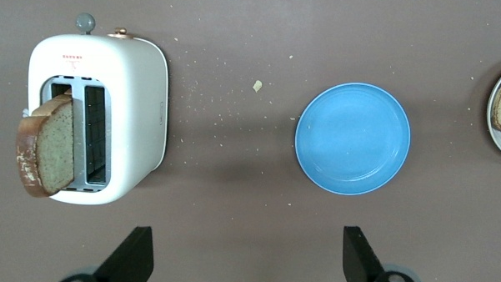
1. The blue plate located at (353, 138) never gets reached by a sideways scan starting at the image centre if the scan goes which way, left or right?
left
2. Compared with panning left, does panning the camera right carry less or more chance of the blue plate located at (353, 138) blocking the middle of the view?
more
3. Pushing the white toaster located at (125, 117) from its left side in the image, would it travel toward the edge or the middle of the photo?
the middle
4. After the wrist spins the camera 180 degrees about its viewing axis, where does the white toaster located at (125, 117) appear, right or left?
right
